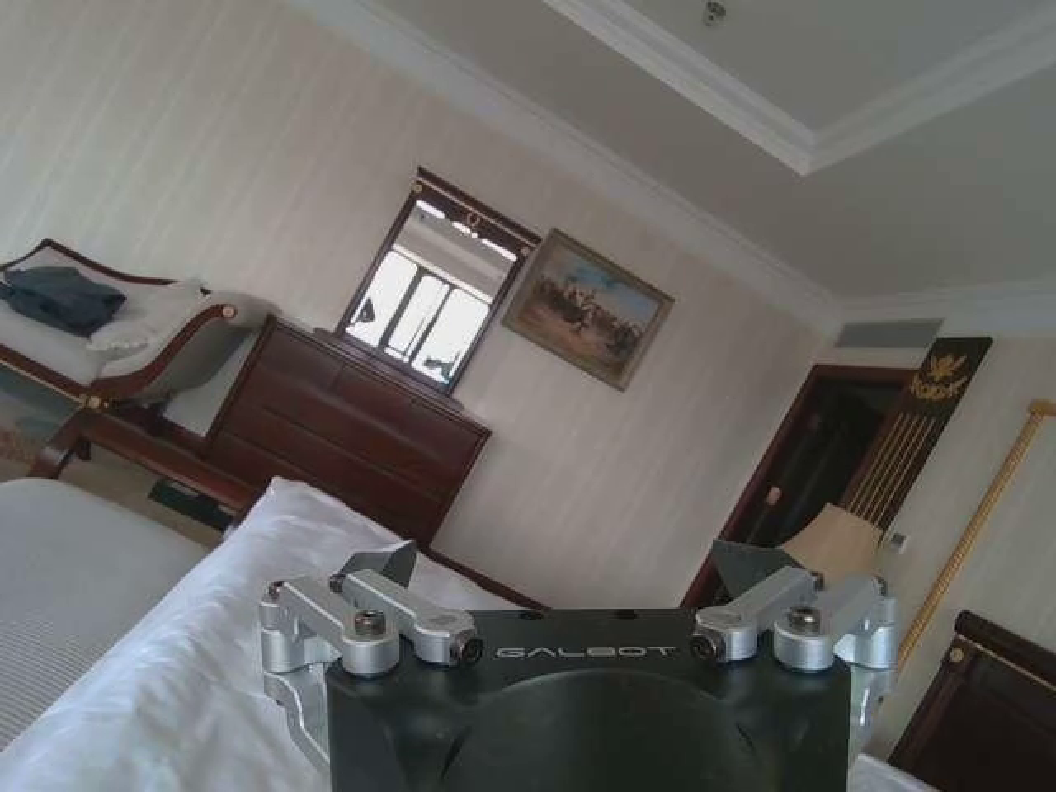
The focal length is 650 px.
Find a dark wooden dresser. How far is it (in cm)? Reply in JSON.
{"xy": [317, 413], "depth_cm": 301.2}
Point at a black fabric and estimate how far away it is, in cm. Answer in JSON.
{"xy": [60, 297], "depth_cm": 271.9}
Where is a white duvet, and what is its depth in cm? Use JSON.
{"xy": [170, 713], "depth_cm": 70.7}
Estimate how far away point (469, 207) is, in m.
3.40
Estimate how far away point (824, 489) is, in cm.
352.6
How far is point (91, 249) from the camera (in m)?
3.24
